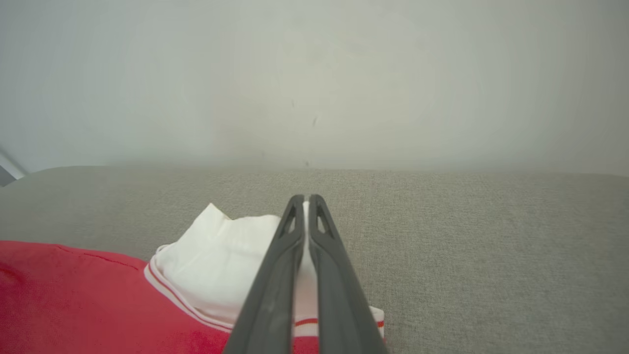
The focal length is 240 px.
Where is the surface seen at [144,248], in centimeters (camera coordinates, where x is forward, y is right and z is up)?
(23.7, -16.9, -7.4)

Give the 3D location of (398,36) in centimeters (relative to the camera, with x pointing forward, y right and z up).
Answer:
(31.2, 10.9, 18.0)

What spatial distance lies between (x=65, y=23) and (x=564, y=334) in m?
0.746

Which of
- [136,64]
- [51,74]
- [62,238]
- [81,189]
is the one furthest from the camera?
[51,74]

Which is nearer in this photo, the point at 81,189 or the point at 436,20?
the point at 436,20

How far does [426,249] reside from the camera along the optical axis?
20.1cm

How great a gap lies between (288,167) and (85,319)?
0.370 metres

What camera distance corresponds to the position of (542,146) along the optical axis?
361 mm

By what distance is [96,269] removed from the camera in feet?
0.711

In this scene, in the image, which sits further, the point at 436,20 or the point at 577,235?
the point at 436,20

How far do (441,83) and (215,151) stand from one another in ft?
1.425

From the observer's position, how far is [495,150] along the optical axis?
1.254 ft

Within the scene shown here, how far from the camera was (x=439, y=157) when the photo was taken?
0.413 metres

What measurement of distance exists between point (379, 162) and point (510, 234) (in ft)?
0.851

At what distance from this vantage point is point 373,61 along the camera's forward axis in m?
0.338

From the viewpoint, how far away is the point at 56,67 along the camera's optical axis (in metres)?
0.464

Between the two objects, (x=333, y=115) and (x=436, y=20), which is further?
(x=333, y=115)

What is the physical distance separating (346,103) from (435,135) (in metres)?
0.152

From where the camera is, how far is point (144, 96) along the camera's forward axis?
1.517 feet

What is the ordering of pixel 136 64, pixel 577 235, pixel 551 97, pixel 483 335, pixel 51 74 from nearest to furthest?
1. pixel 483 335
2. pixel 577 235
3. pixel 551 97
4. pixel 136 64
5. pixel 51 74

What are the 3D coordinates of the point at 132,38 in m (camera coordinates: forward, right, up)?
(0.390, -0.303, 0.226)

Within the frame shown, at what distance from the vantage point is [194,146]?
520mm

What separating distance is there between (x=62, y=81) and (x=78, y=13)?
188 millimetres
